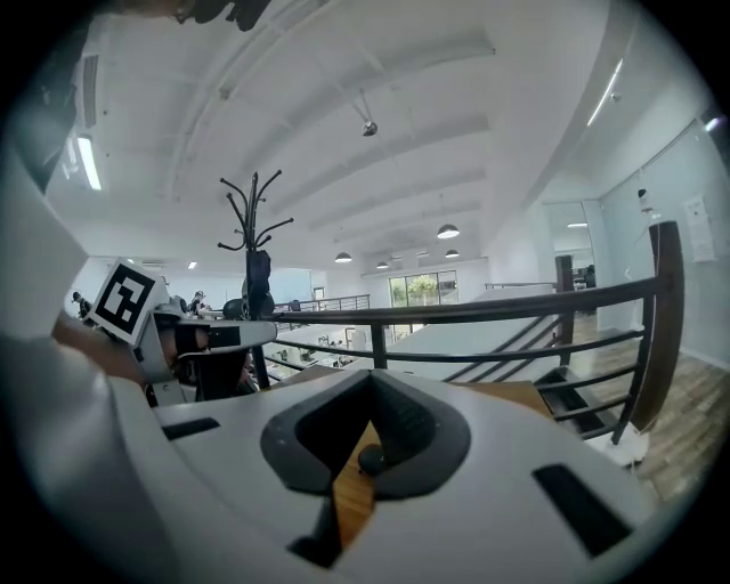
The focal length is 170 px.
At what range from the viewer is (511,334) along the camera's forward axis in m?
1.49

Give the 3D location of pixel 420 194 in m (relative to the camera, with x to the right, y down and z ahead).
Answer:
(1.303, -2.313, 3.858)

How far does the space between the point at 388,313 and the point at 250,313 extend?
606 millimetres

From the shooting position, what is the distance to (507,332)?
1534mm

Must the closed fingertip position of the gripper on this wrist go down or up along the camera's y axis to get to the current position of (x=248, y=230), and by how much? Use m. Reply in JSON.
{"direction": "up", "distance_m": 0.311}

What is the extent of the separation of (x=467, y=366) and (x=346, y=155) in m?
3.92

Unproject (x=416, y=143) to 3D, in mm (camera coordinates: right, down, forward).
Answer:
(884, -2604, 2491)

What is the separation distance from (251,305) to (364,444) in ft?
2.09

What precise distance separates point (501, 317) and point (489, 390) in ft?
0.89

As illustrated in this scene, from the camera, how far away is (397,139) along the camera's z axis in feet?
8.03

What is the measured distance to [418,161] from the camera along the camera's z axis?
2896 mm

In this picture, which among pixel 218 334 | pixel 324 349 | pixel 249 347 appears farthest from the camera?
pixel 324 349

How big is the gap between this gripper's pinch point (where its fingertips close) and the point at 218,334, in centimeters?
13.9

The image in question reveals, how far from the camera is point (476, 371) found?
1679mm

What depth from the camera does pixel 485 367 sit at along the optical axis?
64.68 inches

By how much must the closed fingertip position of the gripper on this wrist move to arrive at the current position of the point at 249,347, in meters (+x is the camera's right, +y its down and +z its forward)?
(-0.118, 0.010, 0.048)

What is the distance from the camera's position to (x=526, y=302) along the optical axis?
0.51 meters

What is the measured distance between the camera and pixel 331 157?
2790mm

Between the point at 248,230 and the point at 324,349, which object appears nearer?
the point at 248,230

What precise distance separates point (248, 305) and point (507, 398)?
0.99 m

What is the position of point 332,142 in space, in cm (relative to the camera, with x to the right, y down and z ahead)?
(-61.0, -253.1, 242.5)

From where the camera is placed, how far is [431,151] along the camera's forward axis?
2620 millimetres

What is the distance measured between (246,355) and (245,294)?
25.04 inches

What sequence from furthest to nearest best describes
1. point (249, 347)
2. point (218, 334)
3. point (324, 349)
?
point (324, 349) > point (249, 347) > point (218, 334)

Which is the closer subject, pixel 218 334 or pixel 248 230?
pixel 218 334
